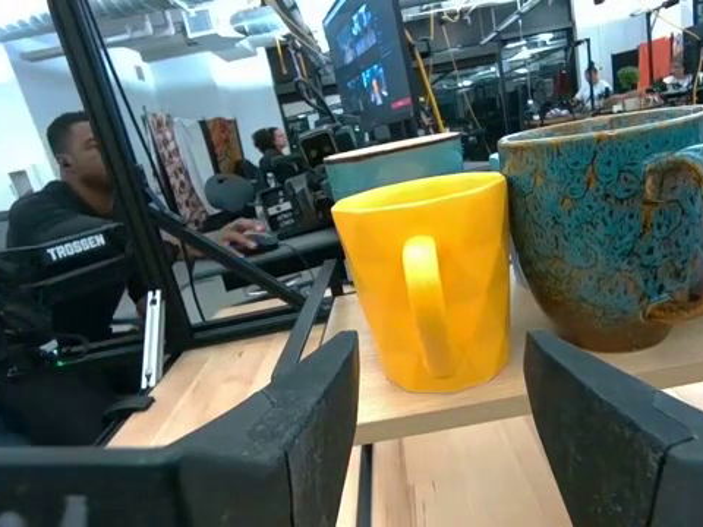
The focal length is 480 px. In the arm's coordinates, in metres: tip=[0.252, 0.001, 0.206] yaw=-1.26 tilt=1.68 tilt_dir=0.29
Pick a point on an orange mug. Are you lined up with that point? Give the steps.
Orange mug: at (428, 278)
Where the gripper would land if lowered vertically: below the image
Error right in the image ≈ -0.002 m
Error up in the image ≈ 0.076 m
Image right, in the arm's axes = (cos(yaw), sin(yaw)) = (cos(-1.26), sin(-1.26)) = (0.306, -0.952)
Image up, in the arm's axes = (-sin(yaw), cos(yaw)) = (0.952, 0.306)
Move = error right × image right + error up × image up = -0.002 × (0.306, -0.952) + 0.076 × (0.952, 0.306) = (0.072, 0.025) m
Target = tip + move = (0.252, 0.001) + (0.072, 0.025) = (0.324, 0.026) m
Length of the move = √(0.072² + 0.025²) = 0.076 m
Lined up (within 0.02 m)? 0.076 ≥ 0.02, so no
